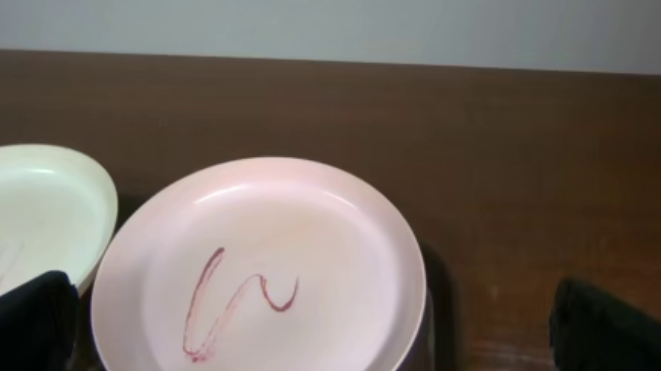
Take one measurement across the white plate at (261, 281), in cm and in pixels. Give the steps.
Physical size ≈ 18.4 cm
Edges: (98, 276), (423, 276)
Size in the image = 423 - 98 = 325 px
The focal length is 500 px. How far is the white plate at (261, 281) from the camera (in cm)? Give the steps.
Distance = focal length · physical size / size in the image = 500 · 18.4 / 325 = 28.3 cm
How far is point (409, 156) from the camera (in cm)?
44.5
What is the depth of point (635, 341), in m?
0.070
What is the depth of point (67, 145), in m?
0.456
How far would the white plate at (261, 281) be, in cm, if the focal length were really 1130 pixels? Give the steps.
Distance = focal length · physical size / size in the image = 1130 · 18.4 / 325 = 64.0 cm
